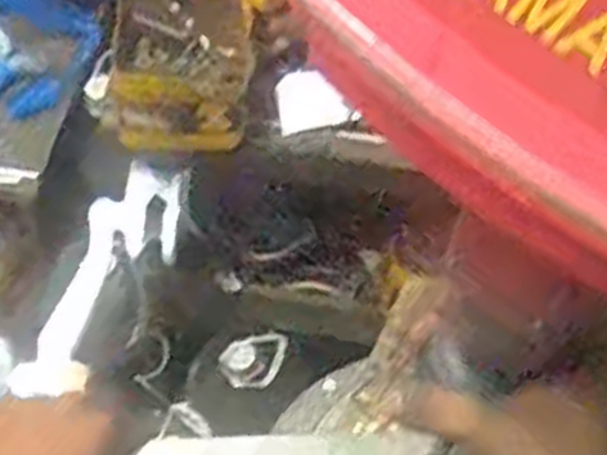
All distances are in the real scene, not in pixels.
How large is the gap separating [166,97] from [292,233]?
403mm

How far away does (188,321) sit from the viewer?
127.4cm

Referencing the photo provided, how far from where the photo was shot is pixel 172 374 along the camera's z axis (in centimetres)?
127.1

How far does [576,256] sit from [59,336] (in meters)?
0.78

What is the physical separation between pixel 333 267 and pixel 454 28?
1010 millimetres

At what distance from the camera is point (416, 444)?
61.0 cm

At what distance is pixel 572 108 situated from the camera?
0.24m

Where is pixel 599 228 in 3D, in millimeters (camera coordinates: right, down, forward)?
(70, 1, 248)

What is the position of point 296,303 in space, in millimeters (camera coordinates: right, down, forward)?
(-10, 98, 1265)

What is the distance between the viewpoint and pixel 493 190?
0.26 meters

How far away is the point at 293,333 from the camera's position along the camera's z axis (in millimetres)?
1264

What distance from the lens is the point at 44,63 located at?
4.419ft

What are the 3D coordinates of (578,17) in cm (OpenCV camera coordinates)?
(6.1, -4.6, 23.9)

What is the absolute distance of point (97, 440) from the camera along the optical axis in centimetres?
54.6

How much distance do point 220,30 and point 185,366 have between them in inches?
18.86

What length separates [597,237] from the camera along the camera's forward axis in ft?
0.81

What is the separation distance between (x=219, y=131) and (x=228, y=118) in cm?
1.5
